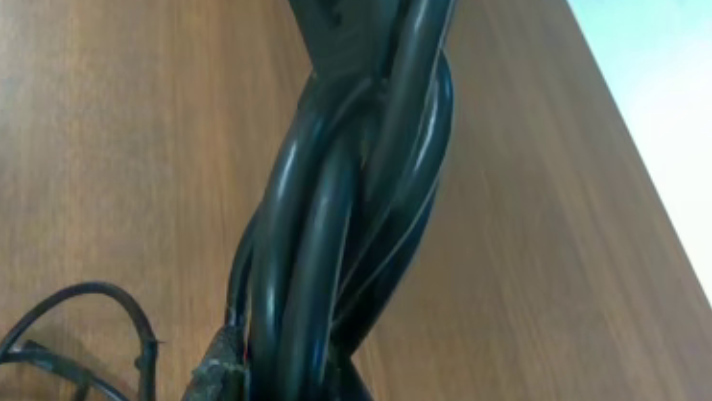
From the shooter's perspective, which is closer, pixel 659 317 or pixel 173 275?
pixel 173 275

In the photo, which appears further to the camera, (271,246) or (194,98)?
(194,98)

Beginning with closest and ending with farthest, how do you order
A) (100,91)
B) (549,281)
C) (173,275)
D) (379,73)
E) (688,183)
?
(379,73) < (173,275) < (100,91) < (549,281) < (688,183)

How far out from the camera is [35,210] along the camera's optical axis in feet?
1.263

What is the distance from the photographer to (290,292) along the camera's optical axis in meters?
0.086

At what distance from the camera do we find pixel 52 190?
0.396m

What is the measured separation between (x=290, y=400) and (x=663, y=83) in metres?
0.717

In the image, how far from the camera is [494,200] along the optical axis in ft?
1.913

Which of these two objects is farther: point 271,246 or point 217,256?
point 217,256

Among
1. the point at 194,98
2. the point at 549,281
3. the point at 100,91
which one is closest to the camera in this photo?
the point at 100,91

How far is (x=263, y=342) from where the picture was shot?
85 millimetres

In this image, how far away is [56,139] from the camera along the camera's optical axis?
41.2 centimetres

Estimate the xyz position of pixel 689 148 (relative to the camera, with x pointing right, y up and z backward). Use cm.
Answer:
(34.1, 5.5, -67.2)

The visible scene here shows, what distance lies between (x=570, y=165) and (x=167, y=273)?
43.0 centimetres

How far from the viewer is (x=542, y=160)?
2.103ft

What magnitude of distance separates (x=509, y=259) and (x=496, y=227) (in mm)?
31

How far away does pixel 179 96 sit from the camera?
474 millimetres

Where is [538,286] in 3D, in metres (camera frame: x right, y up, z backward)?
(0.154, -0.072, -0.559)

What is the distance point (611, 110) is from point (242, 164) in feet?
1.527

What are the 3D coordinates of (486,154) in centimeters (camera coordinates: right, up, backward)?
(12.2, 4.5, -60.7)

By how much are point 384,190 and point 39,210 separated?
1.180 ft

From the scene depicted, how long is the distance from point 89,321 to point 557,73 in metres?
0.570

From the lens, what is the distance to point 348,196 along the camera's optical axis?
90mm
